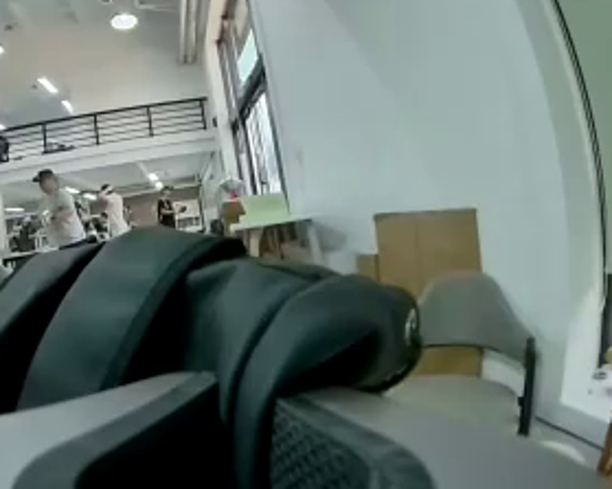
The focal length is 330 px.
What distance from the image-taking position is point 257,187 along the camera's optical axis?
494.8 centimetres

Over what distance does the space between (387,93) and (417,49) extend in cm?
27.8

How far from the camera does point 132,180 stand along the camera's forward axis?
5829 mm

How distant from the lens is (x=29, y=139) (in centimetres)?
467.3

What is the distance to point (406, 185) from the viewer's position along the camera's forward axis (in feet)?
4.95

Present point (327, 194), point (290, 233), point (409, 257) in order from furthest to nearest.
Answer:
point (290, 233) → point (327, 194) → point (409, 257)

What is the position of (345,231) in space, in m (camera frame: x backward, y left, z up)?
(-2.126, -0.251, 0.081)

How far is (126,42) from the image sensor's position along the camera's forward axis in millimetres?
4908

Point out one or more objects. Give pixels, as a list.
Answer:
- backpack (242,312)

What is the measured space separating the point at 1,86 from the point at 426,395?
7.61m

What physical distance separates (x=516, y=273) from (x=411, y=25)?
1009 millimetres

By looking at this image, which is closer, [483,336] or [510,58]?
[510,58]

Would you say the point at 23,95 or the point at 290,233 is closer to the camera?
the point at 290,233

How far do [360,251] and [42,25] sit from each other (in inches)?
274.31

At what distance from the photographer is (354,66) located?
5.347ft

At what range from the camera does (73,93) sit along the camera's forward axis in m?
4.72

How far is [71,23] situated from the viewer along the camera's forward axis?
14.421 feet

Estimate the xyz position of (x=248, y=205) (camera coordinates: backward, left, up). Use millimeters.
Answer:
(-2246, 387, 271)
